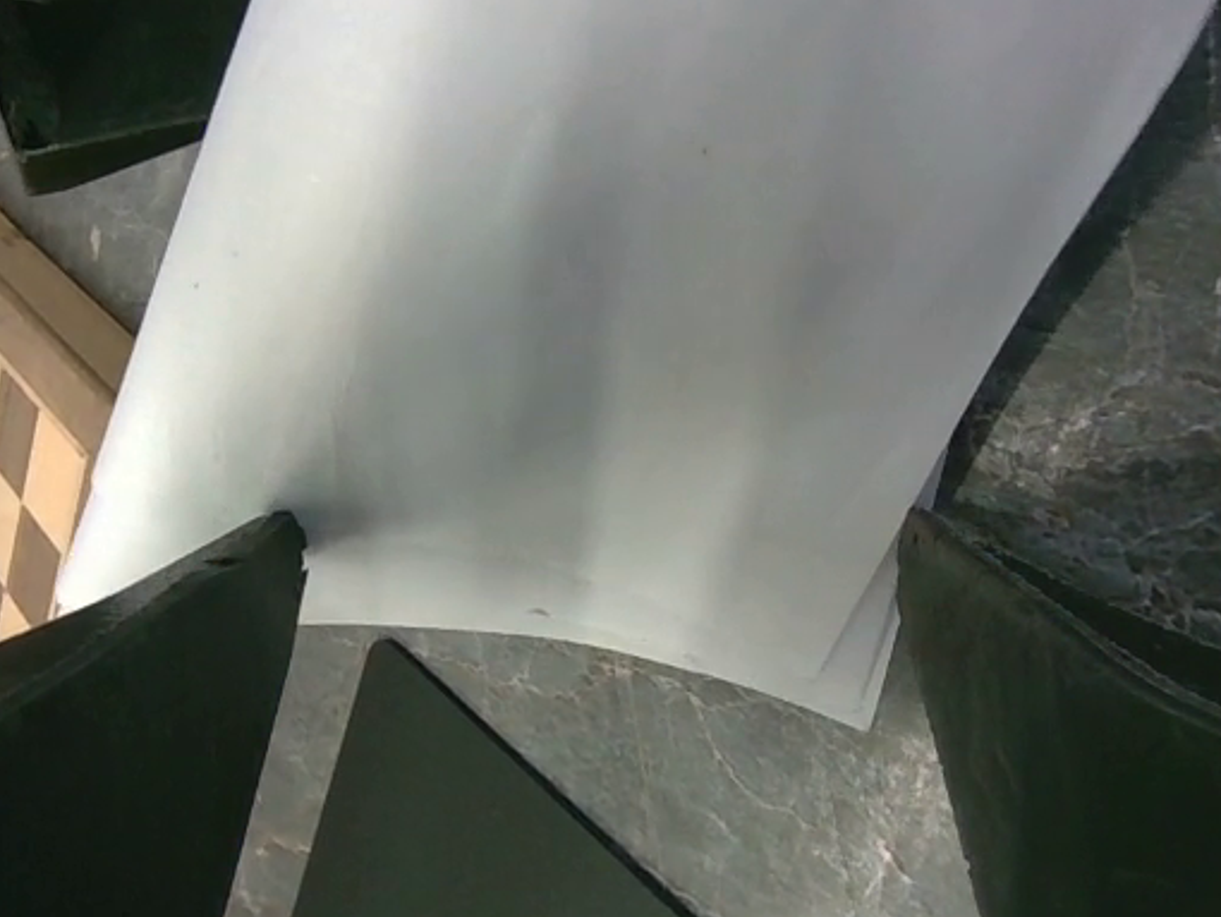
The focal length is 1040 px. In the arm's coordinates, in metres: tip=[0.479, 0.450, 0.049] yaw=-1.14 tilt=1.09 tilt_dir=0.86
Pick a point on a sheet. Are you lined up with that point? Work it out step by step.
Sheet: pixel (683, 106)
Going straight down, the gripper lands at: (604, 534)
Error right in the picture ≈ 0.025 m
Error up in the picture ≈ 0.054 m
Picture right, in the arm's axes = (cos(yaw), sin(yaw)) = (cos(-1.14), sin(-1.14)) = (0.418, -0.909)
Picture up, in the arm's axes = (-sin(yaw), cos(yaw)) = (0.909, 0.418)
Move = error right × picture right + error up × picture up = 0.025 × (0.418, -0.909) + 0.054 × (0.909, 0.418) = (0.060, 0.000) m
Goal = tip + move = (0.479, 0.450) + (0.060, 0.000) = (0.539, 0.450) m
Length of the move = √(0.060² + 0.000²) = 0.060 m
Lined up (within 0.02 m)? 0.060 ≥ 0.02, so no
